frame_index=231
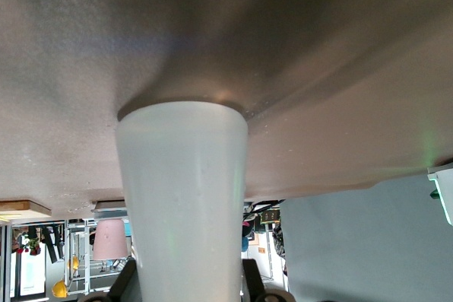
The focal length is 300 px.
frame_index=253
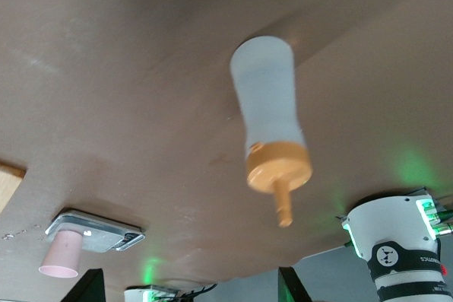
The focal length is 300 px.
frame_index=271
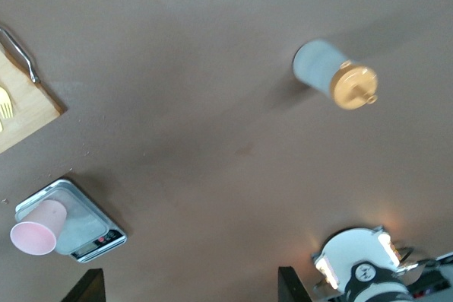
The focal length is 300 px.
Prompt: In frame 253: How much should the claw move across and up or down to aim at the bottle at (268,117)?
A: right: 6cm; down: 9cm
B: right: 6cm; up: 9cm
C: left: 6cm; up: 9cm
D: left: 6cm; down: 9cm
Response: B

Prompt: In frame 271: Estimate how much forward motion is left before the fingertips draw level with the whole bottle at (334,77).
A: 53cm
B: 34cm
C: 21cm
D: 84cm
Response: C

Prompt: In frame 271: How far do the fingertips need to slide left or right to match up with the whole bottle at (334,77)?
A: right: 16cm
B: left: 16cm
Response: A

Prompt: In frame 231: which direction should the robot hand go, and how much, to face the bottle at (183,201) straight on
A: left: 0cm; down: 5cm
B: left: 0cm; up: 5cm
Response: B

